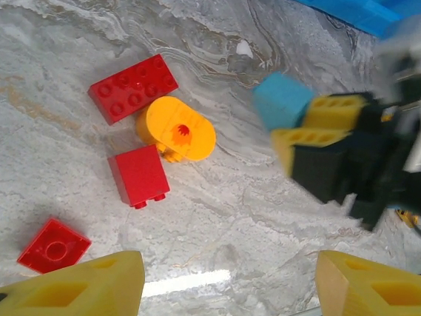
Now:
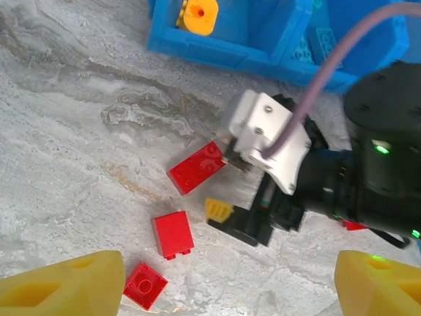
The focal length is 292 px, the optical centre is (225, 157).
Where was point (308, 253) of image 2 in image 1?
[273, 199]
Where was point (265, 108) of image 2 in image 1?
moved
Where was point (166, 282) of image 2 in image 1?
[88, 243]
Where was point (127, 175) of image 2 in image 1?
[23, 92]
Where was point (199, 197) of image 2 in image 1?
[136, 129]
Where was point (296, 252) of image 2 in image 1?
[260, 198]
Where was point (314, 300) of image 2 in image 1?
[278, 252]
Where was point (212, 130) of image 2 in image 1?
[156, 38]
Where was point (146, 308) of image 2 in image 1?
hidden
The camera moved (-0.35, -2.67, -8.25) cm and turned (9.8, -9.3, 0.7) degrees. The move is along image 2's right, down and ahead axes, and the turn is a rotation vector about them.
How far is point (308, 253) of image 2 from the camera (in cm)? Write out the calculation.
Same point in image 1: (273, 199)
Lens distortion: small
With the camera's turn undone = (273, 199) rotated by (-9.8, 9.3, -0.7) degrees = (328, 254)
Disparity in x = 328 - 308 = 20 px
Pixels from centre = 328 - 225 = 103 px
Depth = (focal length * move right - pixels from centre * move ahead) / disparity = (292 * (-0.35) - 103 * (-8.25)) / 20 = (-102.2 - (-849.75)) / 20 = 747.55 / 20 = 37.4 cm
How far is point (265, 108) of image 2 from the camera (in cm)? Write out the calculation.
Same point in image 1: it moved, so can't triangulate
Depth ≈ 21.9 cm
